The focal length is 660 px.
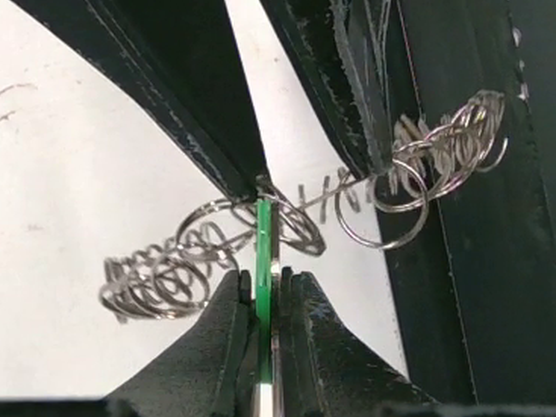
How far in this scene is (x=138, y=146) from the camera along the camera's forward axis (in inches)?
16.93

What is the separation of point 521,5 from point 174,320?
0.289 metres

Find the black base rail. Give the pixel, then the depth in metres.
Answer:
(544, 231), 0.384 metres

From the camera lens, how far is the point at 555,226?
0.382 metres

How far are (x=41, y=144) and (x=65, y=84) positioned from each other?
0.144 feet

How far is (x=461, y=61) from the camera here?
0.389 meters

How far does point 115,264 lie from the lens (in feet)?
1.426

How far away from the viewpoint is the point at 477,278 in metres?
0.394

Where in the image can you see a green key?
(262, 237)

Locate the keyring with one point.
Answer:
(302, 208)

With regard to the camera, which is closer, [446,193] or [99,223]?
[446,193]

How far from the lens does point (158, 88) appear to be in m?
0.135

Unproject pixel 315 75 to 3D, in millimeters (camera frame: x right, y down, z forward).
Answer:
(7, -25, 125)

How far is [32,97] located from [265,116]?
6.35 inches

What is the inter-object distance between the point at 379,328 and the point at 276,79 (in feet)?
0.547

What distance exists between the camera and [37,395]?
17.87 inches

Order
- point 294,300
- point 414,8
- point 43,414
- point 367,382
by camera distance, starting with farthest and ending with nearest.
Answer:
1. point 414,8
2. point 294,300
3. point 367,382
4. point 43,414

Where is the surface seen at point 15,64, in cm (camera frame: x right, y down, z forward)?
(-17.7, -9.7, 44.4)

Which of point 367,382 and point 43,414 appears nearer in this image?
point 43,414

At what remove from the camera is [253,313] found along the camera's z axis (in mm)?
116
